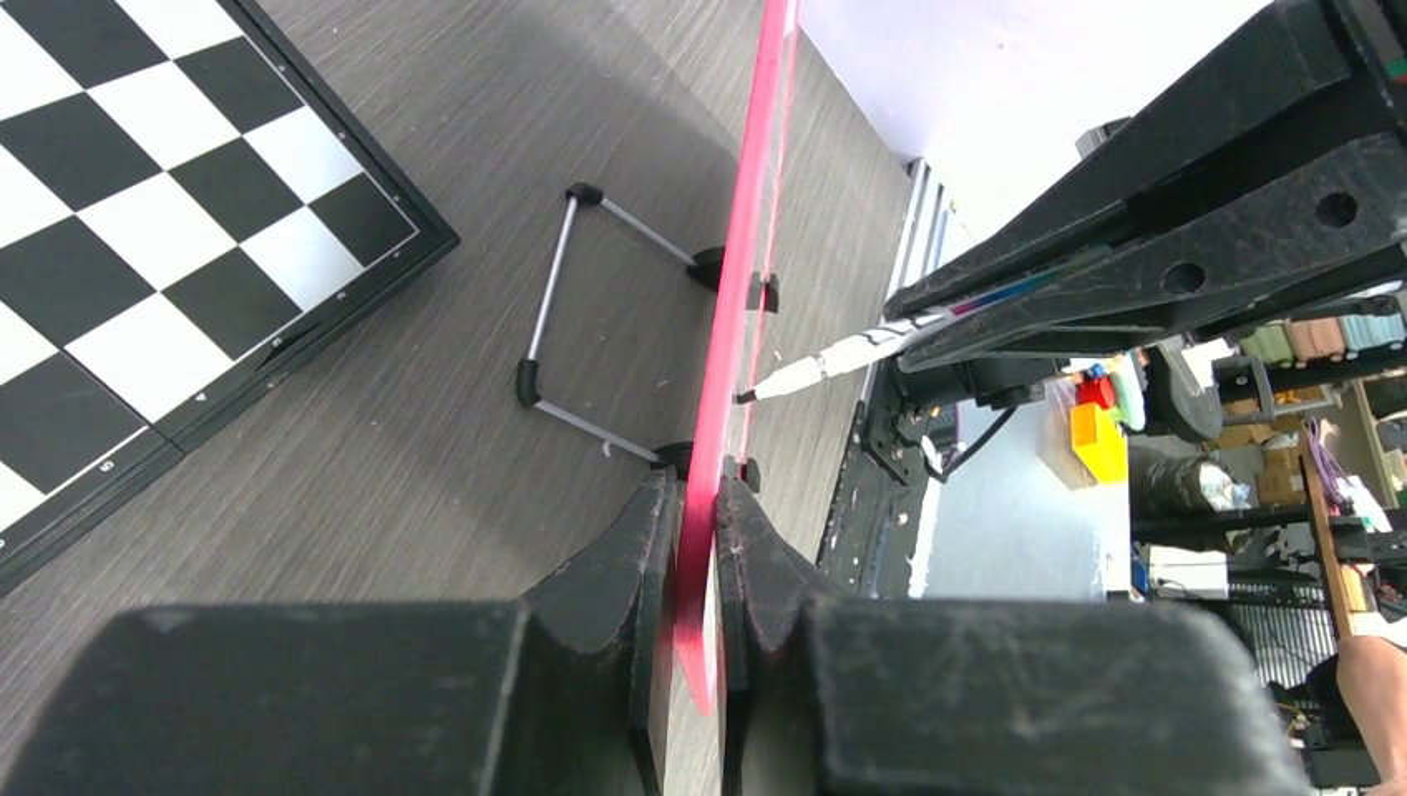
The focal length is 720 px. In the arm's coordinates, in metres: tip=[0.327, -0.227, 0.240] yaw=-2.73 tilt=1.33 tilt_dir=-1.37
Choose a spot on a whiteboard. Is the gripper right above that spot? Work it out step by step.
Whiteboard: at (747, 249)
Where the gripper would land: (351, 589)
Gap right in the image ≈ 0.001 m
Gap up in the image ≈ 0.050 m
Image right, in the arm's axes = (cos(yaw), sin(yaw)) = (cos(-2.73), sin(-2.73)) = (-0.916, -0.400)
Image up, in the arm's axes = (-sin(yaw), cos(yaw)) = (0.400, -0.916)
Move = gap right · image right + gap up · image up = 0.001 · (-0.916, -0.400) + 0.050 · (0.400, -0.916) = (0.019, -0.046) m
Target = tip + move = (0.327, -0.227) + (0.019, -0.046) = (0.346, -0.273) m
Length of the move = √(0.019² + (-0.046)²) = 0.050 m
Lined up (within 0.02 m)? 0.050 ≥ 0.02, so no
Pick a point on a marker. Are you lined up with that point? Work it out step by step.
Marker: at (832, 355)
Where the gripper would land: (351, 589)
Gap right in the image ≈ 0.068 m
Gap up in the image ≈ 0.056 m
Image right, in the arm's axes = (cos(yaw), sin(yaw)) = (cos(-2.73), sin(-2.73)) = (-0.916, -0.400)
Image up, in the arm's axes = (-sin(yaw), cos(yaw)) = (0.400, -0.916)
Move = gap right · image right + gap up · image up = 0.068 · (-0.916, -0.400) + 0.056 · (0.400, -0.916) = (-0.040, -0.078) m
Target = tip + move = (0.327, -0.227) + (-0.040, -0.078) = (0.287, -0.305) m
Length of the move = √((-0.040)² + (-0.078)²) = 0.088 m
Lined up (within 0.02 m)? 0.088 ≥ 0.02, so no
